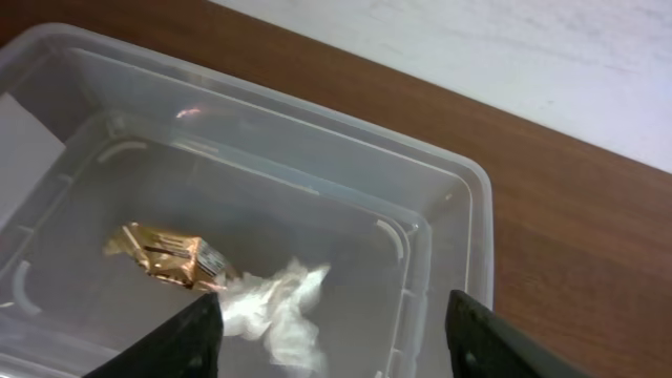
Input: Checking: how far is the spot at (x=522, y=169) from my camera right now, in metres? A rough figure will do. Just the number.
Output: 0.38
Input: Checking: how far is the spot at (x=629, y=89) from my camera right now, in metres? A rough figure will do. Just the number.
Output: 0.34
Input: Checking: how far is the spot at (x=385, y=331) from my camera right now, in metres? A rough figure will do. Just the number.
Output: 0.27
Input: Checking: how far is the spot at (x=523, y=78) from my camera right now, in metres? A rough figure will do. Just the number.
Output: 0.37
